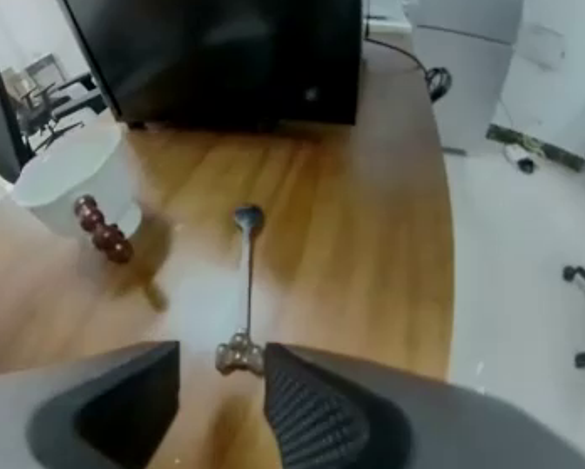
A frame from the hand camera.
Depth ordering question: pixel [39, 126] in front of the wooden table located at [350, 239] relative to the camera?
no

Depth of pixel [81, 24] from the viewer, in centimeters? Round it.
about 19 centimeters

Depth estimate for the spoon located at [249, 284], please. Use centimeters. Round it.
about 17 centimeters

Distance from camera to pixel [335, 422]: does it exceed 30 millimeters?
yes

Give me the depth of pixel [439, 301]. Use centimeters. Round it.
about 16 centimeters

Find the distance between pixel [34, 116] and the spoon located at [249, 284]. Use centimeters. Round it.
about 280 centimeters

